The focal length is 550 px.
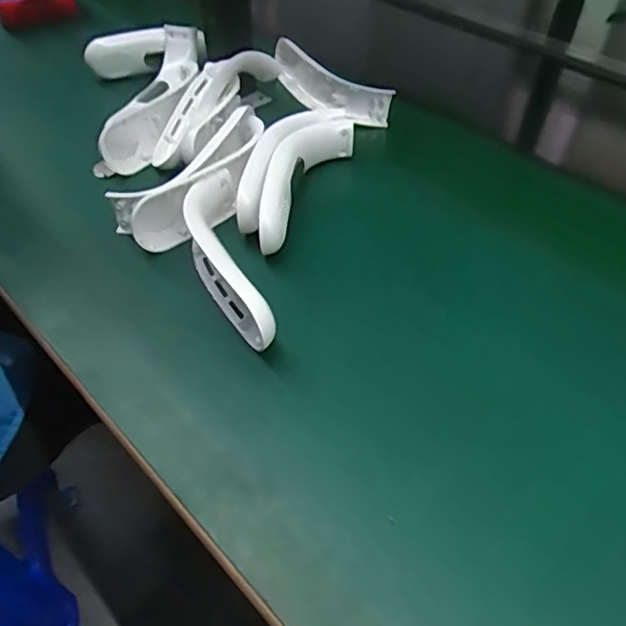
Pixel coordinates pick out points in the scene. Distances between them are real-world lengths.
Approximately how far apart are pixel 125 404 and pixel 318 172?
0.316m

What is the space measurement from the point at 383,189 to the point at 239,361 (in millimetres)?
297

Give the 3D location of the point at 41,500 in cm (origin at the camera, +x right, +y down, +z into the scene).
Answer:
(-55.5, 38.4, 110.8)

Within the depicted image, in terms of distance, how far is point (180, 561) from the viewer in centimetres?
105.4

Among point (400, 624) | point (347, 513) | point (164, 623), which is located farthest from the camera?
point (164, 623)

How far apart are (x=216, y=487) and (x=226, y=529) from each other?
0.029 meters

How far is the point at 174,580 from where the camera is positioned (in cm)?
103.5

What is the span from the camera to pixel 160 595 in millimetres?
1021

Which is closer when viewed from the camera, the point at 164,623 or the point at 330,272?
the point at 330,272

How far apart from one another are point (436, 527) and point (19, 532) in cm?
103.2

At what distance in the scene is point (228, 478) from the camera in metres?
0.348

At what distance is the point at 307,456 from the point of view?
365 mm

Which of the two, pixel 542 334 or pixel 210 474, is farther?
pixel 542 334

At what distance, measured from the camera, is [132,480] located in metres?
1.146

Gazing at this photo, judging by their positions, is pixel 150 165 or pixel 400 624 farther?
pixel 150 165

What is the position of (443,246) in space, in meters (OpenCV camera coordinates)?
(0.137, -0.069, 0.578)

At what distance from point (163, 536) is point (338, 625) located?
899 millimetres

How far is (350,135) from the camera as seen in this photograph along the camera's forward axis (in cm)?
59.7

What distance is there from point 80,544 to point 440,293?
0.928m

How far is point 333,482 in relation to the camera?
0.351 metres

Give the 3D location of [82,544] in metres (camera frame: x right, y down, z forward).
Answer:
(-0.456, 0.458, 1.067)

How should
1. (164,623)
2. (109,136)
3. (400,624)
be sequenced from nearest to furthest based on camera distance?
(400,624)
(109,136)
(164,623)

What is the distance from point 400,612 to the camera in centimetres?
29.1
